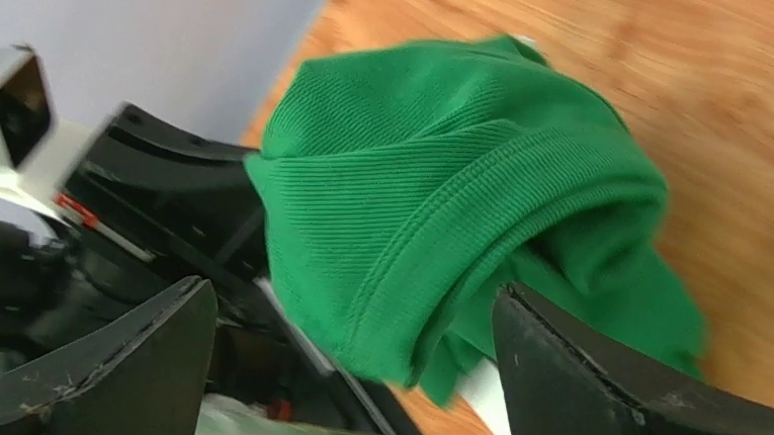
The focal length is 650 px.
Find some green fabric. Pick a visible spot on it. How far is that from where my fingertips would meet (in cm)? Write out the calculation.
Where the fingertips would meet: pixel (348, 293), depth ≈ 14.9 cm
Green fabric: pixel (455, 178), depth ≈ 22.9 cm
Ahead = object depth - fingertip depth = 22.9 - 14.9 = 8.0 cm
Right of the fingertips ≈ 3.7 cm
Down from the fingertips ≈ -3.1 cm
Distance = sqrt(ahead^2 + right^2 + down^2) = sqrt(8.0^2 + 3.7^2 + (-3.1)^2) = 9.3 cm
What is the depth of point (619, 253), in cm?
26.3
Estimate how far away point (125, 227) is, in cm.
29.1
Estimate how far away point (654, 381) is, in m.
0.09
